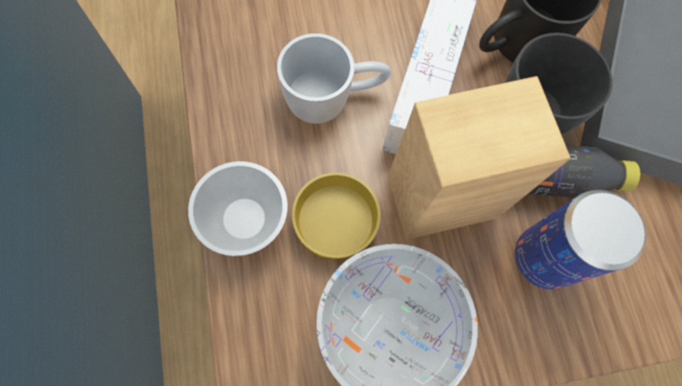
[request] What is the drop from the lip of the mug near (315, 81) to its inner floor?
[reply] 5.8 centimetres.
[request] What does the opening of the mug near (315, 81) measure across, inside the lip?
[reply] 6.9 centimetres.
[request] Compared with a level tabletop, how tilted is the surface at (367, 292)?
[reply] 36 deg.
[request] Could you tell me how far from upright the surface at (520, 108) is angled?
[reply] 90 deg.
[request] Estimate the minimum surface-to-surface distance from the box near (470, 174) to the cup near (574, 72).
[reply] 4.1 centimetres.
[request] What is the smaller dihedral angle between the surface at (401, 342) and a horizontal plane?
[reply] 0 deg.
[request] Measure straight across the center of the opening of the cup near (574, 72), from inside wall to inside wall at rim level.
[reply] 9.0 centimetres.
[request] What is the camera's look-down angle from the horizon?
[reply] 72 deg.
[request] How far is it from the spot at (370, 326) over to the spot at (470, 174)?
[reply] 19.9 centimetres.
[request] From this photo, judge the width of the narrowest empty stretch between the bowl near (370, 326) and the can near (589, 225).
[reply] 7.3 centimetres.
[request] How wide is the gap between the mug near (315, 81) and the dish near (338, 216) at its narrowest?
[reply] 6.3 centimetres.
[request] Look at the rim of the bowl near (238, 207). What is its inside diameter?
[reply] 8.4 centimetres.
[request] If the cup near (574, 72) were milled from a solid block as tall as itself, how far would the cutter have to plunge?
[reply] 7.6 centimetres.
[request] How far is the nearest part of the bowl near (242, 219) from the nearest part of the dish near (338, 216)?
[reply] 1.1 centimetres.
